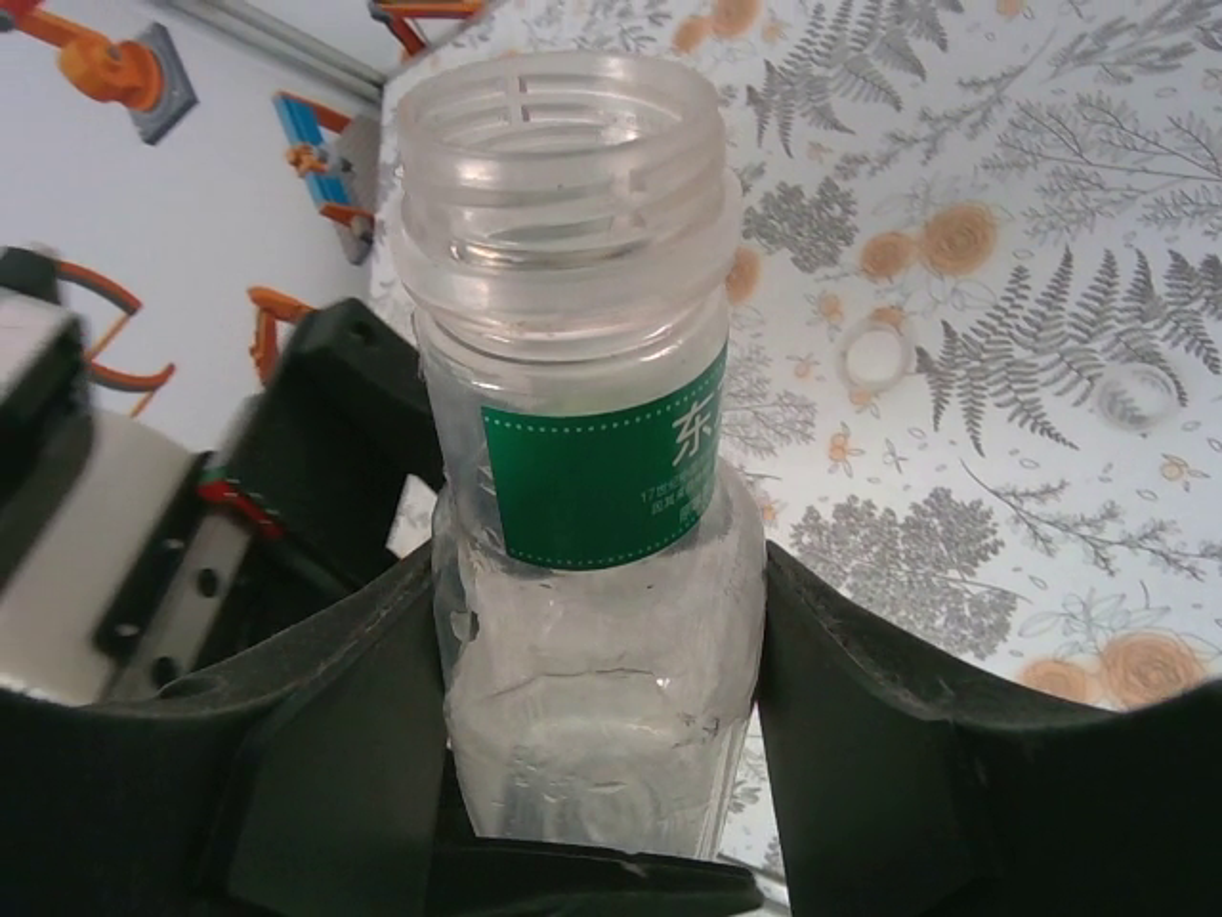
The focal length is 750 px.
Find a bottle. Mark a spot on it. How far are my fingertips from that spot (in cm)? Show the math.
Where the fingertips would meet: at (605, 552), depth ~ 14.9 cm
Bottle: at (562, 228), depth ~ 8.0 cm
Forward = object depth - fingertip depth = 8.0 - 14.9 = -6.9 cm
Right of the fingertips ~ -0.4 cm
Down from the fingertips ~ -4.3 cm
Straight-line distance = sqrt(forward**2 + right**2 + down**2) = sqrt((-6.9)**2 + (-0.4)**2 + (-4.3)**2) = 8.1 cm
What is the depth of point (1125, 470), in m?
0.35
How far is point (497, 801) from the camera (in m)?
0.13
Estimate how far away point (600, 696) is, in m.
0.11
